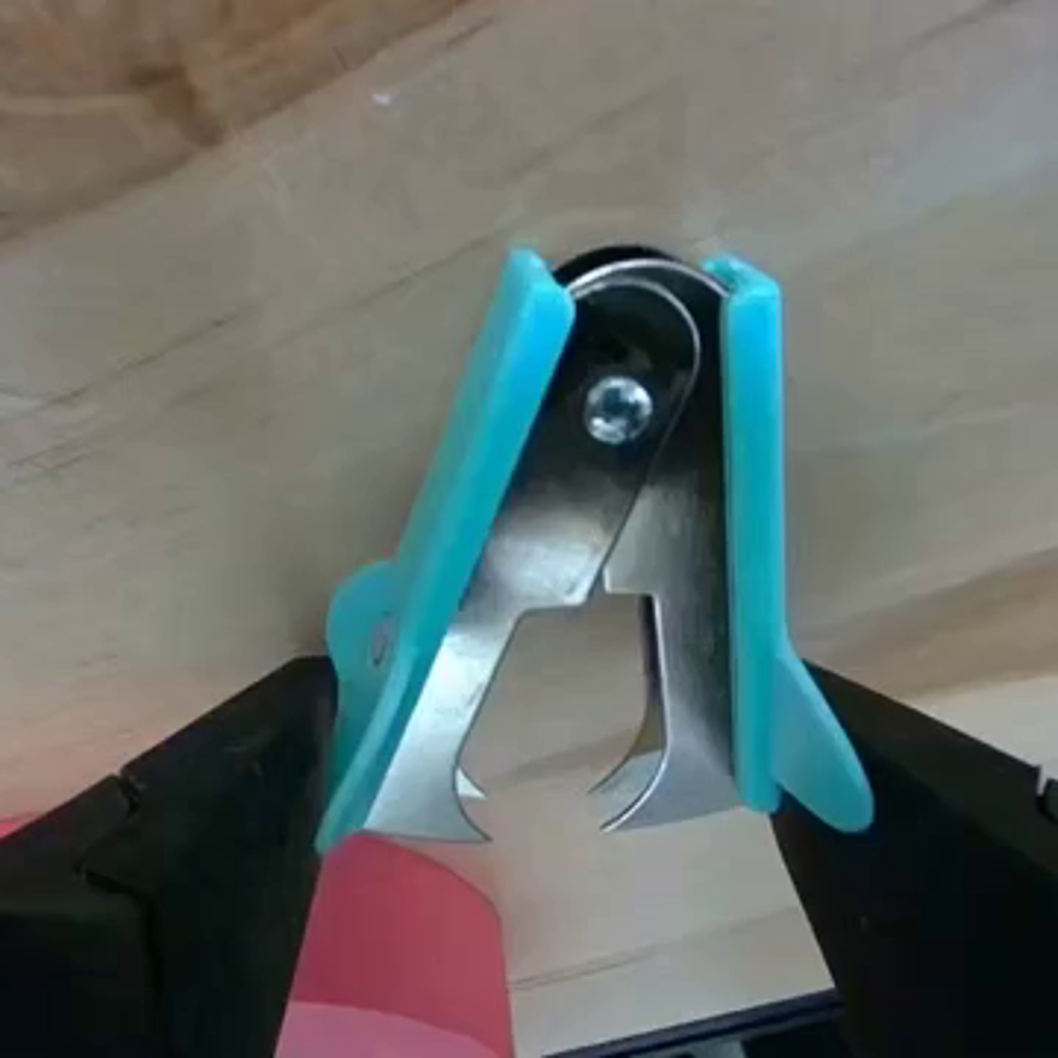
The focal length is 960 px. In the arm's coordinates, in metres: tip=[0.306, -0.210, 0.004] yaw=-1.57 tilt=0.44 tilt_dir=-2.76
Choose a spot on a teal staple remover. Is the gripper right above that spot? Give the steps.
Teal staple remover: at (601, 545)
Going straight down, the gripper lands at: (529, 662)
Gap right in the image ≈ 0.003 m
Gap up in the image ≈ 0.030 m
Image right, in the arm's axes = (cos(yaw), sin(yaw)) = (cos(-1.57), sin(-1.57)) = (0.001, -1.000)
Image up, in the arm's axes = (-sin(yaw), cos(yaw)) = (1.000, 0.001)
Move = gap right · image right + gap up · image up = 0.003 · (0.001, -1.000) + 0.030 · (1.000, 0.001) = (0.030, -0.003) m
Target = tip + move = (0.306, -0.210) + (0.030, -0.003) = (0.336, -0.213) m
Length of the move = √(0.030² + (-0.003)²) = 0.030 m
Lined up (within 0.02 m)? 0.030 ≥ 0.02, so no
